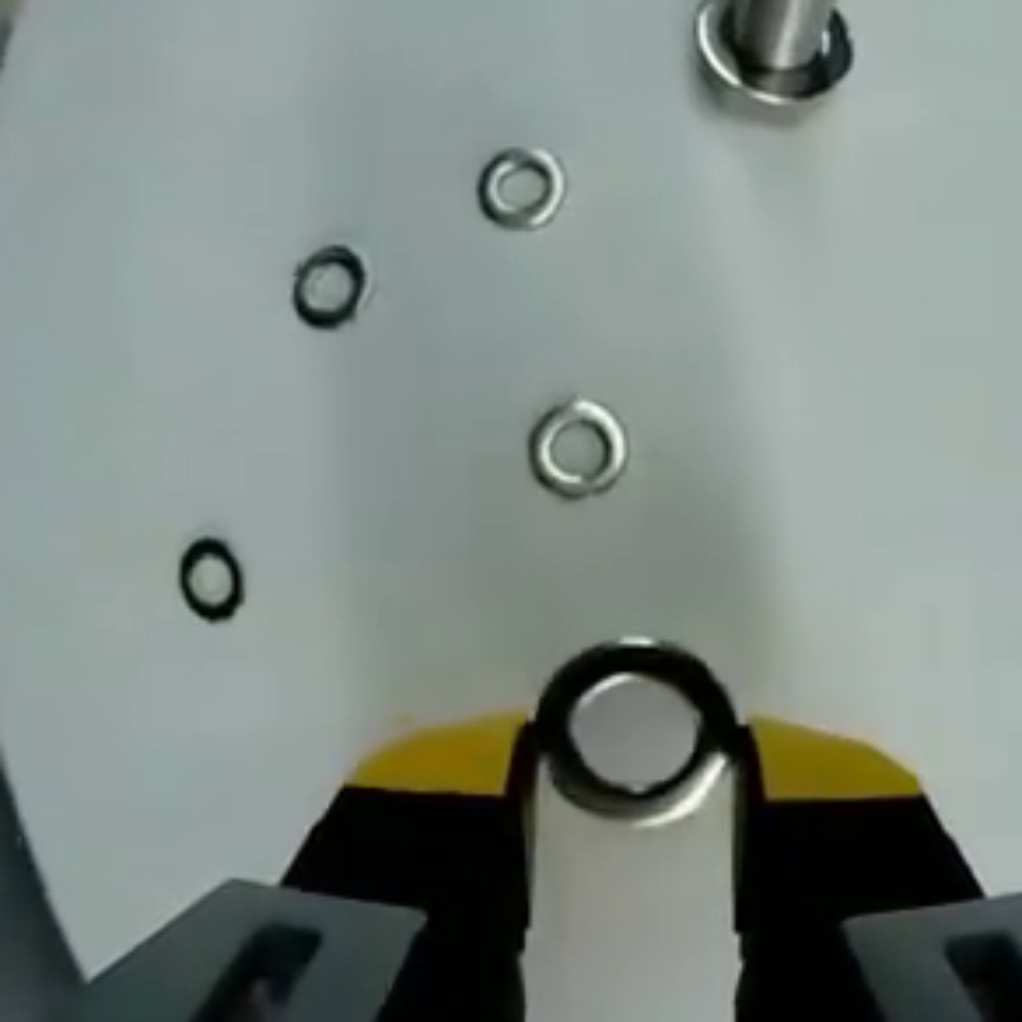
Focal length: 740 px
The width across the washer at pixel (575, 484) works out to 1.9 centimeters.
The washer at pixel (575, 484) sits 15.0 centimeters from the camera.
